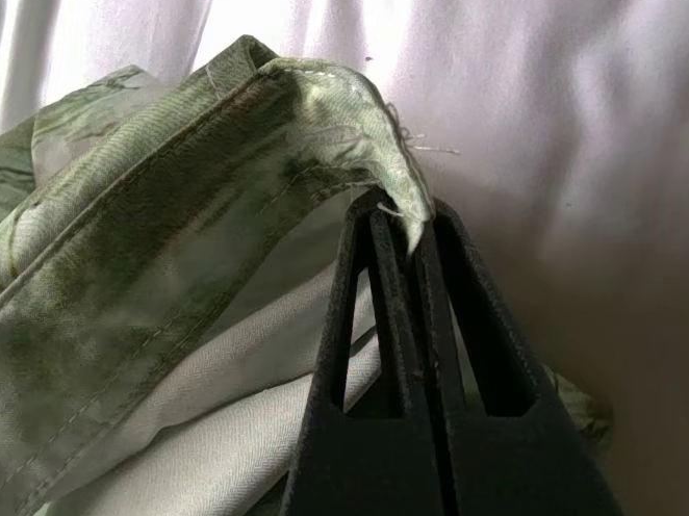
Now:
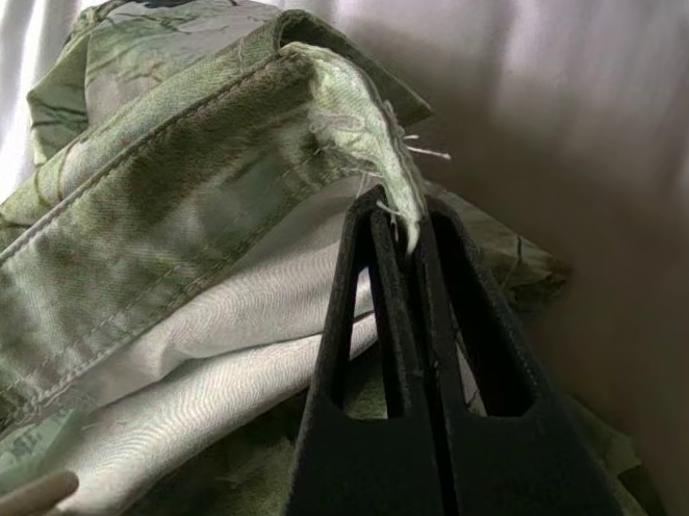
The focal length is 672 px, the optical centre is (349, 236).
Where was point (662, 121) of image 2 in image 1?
out of view
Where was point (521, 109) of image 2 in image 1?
[580, 247]
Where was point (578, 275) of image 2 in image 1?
[634, 439]
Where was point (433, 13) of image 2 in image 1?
[479, 125]
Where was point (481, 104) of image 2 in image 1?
[530, 236]
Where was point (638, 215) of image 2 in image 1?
out of view
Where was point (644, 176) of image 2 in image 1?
out of view
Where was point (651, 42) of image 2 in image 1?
out of view
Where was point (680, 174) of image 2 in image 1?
out of view
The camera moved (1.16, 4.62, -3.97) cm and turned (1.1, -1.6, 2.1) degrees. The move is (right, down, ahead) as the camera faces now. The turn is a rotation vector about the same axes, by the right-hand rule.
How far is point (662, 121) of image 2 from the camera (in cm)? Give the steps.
In image 1: out of view, so can't triangulate
Estimated depth ≈ 20.5 cm
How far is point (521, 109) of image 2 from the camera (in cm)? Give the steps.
In image 1: (580, 247)
Lens distortion: small
Without the rotation = (580, 247) rotated by (-1.1, 1.6, -2.1) degrees = (602, 251)
Shift in y = 251 - 109 = 142 px
Pixels from centre = 251 - 236 = 15 px
Depth = (focal length × move down - pixels from centre × move ahead) / shift = (672 × 4.62 - 15 × (-3.97)) / 142 = (3104.64 - (-59.55)) / 142 = 3164.19 / 142 = 22.3 cm
